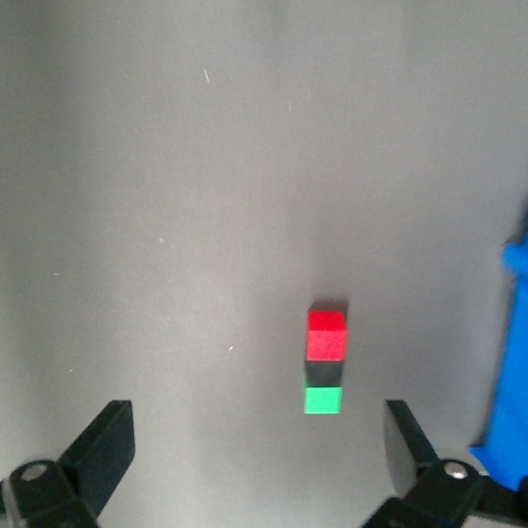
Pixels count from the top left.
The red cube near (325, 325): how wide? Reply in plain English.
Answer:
The red cube near (325, 325) measures 1.4 in across.
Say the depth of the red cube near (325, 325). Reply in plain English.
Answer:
The depth at the red cube near (325, 325) is 15.8 in.
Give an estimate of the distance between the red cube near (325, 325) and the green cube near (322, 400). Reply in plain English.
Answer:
Measured in 3D, the distance from the red cube near (325, 325) to the green cube near (322, 400) is 3.5 in.
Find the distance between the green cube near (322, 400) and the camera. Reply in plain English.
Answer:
From the viewpoint of this photo, the green cube near (322, 400) is 17.2 in away.
